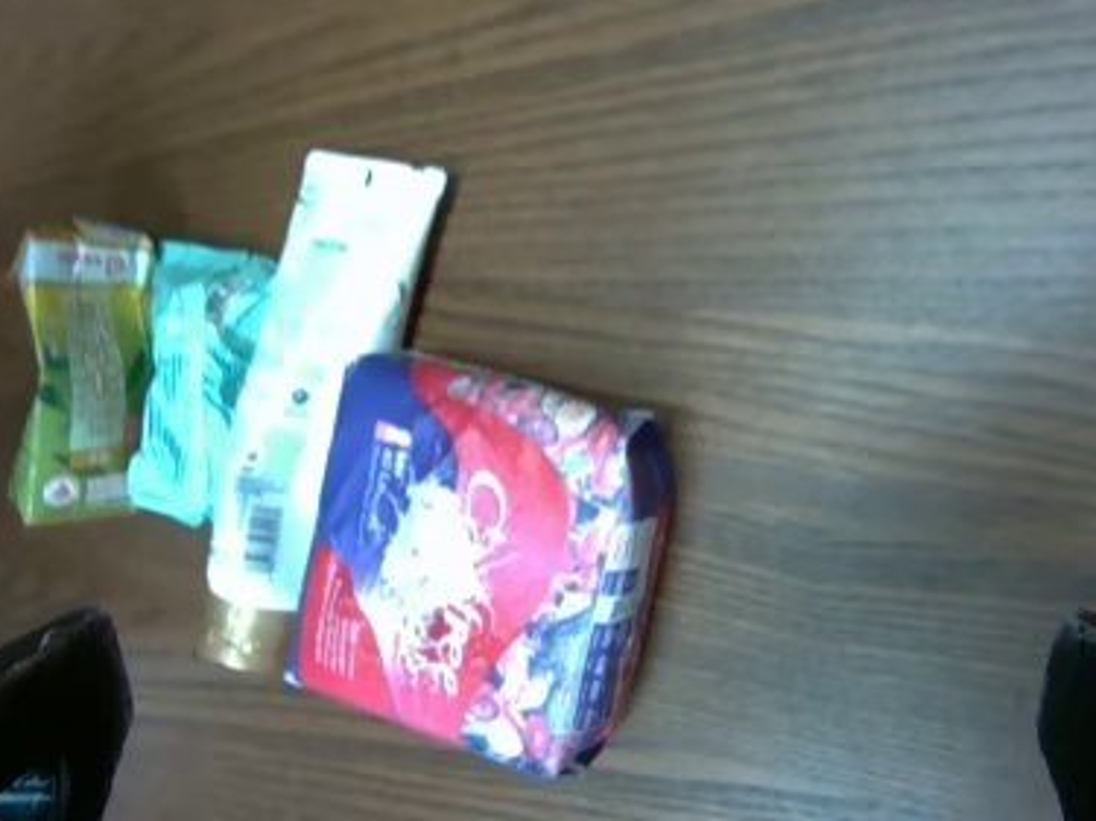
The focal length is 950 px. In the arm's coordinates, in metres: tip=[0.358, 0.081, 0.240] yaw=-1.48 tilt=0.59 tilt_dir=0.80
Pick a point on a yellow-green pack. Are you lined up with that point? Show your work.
Yellow-green pack: at (83, 264)
Where the gripper would land: (873, 420)
Offset right in the picture ≈ -0.331 m
Offset up in the picture ≈ 0.057 m
Picture right, in the arm's axes = (cos(yaw), sin(yaw)) = (cos(-1.48), sin(-1.48)) = (0.091, -0.996)
Picture up, in the arm's axes = (-sin(yaw), cos(yaw)) = (0.996, 0.091)
Move = offset right · picture right + offset up · picture up = -0.331 · (0.091, -0.996) + 0.057 · (0.996, 0.091) = (0.027, 0.335) m
Goal = tip + move = (0.358, 0.081) + (0.027, 0.335) = (0.385, 0.416) m
Distance to move = √(0.027² + 0.335²) = 0.336 m
Lined up (within 0.02 m)? 0.336 ≥ 0.02, so no
